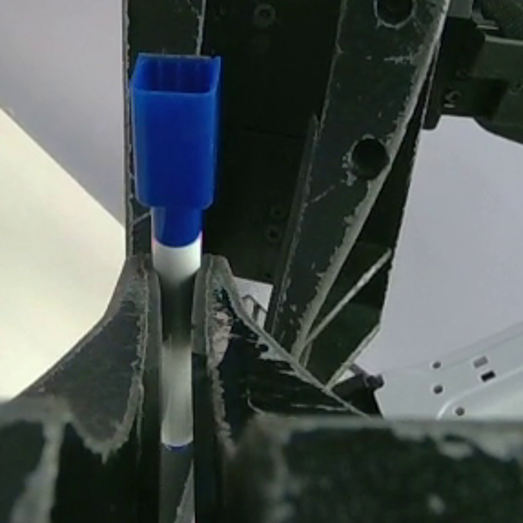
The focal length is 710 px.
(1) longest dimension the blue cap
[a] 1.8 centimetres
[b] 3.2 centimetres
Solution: b
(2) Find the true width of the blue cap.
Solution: 1.3 centimetres
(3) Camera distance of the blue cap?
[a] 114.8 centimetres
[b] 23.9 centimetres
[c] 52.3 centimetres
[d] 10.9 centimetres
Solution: d
